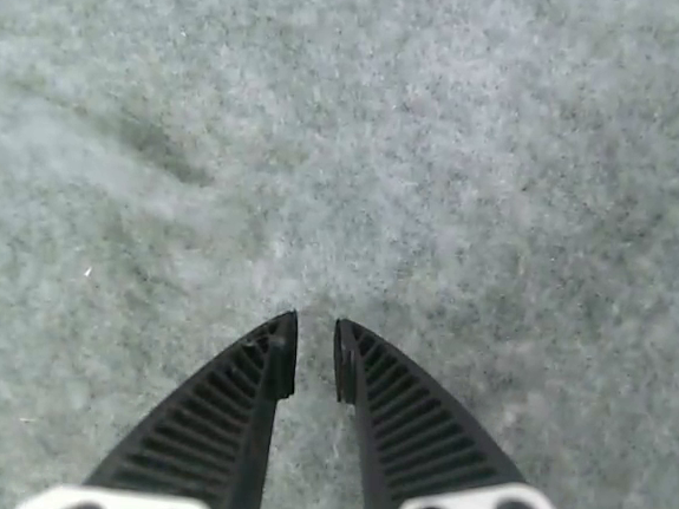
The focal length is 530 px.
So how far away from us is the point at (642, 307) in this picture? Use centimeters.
About 17.2 cm from the camera.
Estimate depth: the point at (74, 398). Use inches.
It's roughly 6.5 in from the lens.
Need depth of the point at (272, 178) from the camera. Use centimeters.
Approximately 17.7 cm.
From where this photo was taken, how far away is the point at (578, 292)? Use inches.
Roughly 6.8 in from the viewpoint.
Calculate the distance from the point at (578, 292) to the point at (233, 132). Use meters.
Roughly 0.125 m in a straight line.
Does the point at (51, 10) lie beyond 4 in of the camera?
yes
